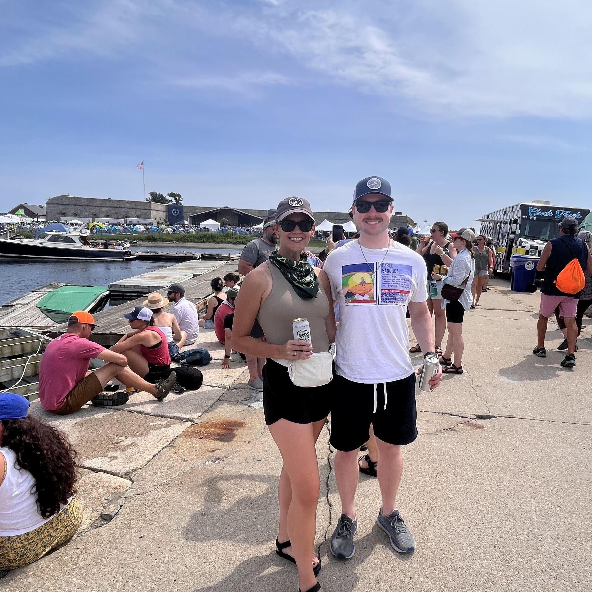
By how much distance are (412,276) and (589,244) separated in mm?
6088

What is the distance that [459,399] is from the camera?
15.5 feet

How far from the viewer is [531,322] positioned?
878 cm

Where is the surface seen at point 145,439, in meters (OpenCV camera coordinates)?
(-1.31, 1.25, 3.88)

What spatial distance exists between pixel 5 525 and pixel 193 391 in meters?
2.88

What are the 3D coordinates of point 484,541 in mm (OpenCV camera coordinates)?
(1102, 1428, 2506)

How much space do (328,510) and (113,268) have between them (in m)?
37.7

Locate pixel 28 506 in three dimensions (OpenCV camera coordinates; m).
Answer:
(-1.39, 1.09, 2.36)

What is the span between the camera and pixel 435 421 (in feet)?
13.7

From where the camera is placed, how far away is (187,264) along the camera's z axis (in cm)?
2782

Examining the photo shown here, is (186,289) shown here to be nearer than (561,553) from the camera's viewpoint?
No

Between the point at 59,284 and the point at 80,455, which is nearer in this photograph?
the point at 80,455

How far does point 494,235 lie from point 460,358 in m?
16.6

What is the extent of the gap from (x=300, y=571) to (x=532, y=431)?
2.85m

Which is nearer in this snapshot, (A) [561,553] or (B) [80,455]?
(A) [561,553]

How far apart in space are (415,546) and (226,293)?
5.23 metres

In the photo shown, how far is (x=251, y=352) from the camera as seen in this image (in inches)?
78.3

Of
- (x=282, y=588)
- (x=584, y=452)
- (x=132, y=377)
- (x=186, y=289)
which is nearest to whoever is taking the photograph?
(x=282, y=588)

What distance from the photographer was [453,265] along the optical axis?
17.1 feet

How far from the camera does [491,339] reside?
7.39 metres

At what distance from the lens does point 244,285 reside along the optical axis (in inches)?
78.3

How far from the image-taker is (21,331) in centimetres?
889

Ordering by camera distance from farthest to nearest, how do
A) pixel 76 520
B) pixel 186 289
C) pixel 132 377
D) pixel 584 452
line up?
pixel 186 289 → pixel 132 377 → pixel 584 452 → pixel 76 520
